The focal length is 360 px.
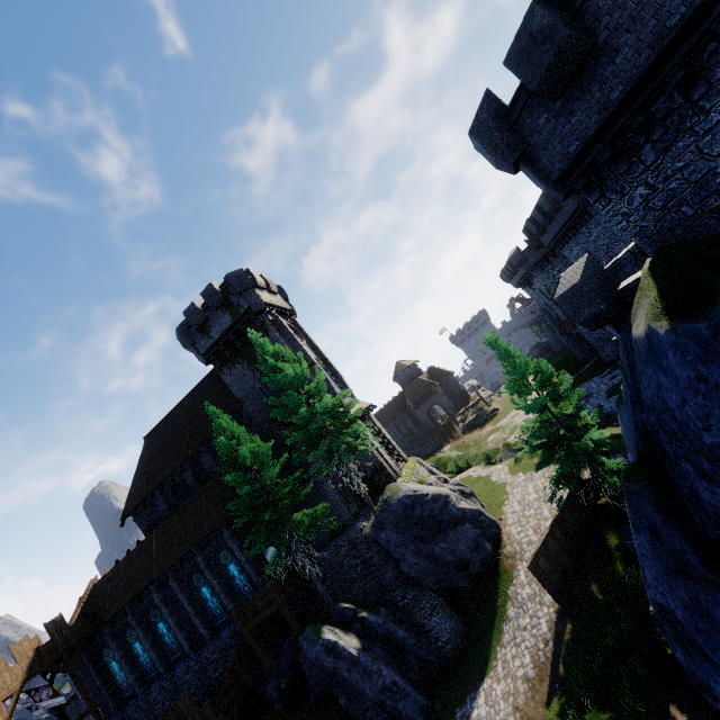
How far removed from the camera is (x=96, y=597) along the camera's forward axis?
97.1ft

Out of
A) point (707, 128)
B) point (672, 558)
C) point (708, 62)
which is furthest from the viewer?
point (672, 558)

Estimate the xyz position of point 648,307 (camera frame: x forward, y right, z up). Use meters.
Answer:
(9.26, 7.42, 1.35)

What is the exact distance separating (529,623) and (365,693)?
8741 millimetres

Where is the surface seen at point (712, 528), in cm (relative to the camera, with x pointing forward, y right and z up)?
(902, 883, -421)

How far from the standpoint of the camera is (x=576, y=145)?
10.0 m

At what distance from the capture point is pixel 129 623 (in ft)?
90.8

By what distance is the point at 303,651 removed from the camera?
1986 cm

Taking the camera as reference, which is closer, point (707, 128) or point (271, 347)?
point (707, 128)

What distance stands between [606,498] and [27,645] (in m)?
37.7

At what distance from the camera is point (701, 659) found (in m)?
9.78

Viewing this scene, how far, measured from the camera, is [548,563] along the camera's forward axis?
648 inches

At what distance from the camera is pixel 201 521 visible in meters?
26.1

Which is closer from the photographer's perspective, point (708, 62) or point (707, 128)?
point (708, 62)

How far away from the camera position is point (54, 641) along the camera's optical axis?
83.0 feet

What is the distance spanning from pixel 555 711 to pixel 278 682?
16914 mm

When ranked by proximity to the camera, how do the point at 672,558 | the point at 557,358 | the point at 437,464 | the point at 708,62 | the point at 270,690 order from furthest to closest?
the point at 557,358 → the point at 437,464 → the point at 270,690 → the point at 672,558 → the point at 708,62

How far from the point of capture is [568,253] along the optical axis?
109ft

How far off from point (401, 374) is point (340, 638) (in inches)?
2024

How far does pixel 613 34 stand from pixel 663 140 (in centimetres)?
272

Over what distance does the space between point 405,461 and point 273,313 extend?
16163 mm

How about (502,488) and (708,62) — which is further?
(502,488)

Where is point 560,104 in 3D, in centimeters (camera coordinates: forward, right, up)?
(972, 542, 691)
